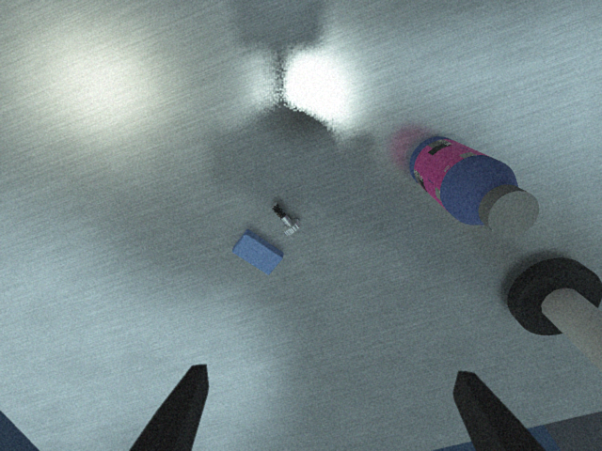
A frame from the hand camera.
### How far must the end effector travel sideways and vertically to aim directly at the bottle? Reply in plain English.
Centering the claw on the bottle means moving it 0.102 m to the right and 0.018 m up.

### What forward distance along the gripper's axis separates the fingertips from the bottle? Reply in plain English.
To be level with the bottle, the gripper must still advance 0.145 m.

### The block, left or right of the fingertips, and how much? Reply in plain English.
Laterally, the block lies away from the gripper tips by 0.055 m to the left.

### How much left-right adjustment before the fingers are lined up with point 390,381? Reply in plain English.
Laterally, point 390,381 lies away from the gripper tips by 0.100 m to the right.

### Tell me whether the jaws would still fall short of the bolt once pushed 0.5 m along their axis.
no

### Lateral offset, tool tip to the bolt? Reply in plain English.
Lining my fingers up with the bolt takes a sideways move of 0.026 m to the left.

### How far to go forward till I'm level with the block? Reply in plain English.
The gripper's remaining advance to be level with the block is 0.238 m.

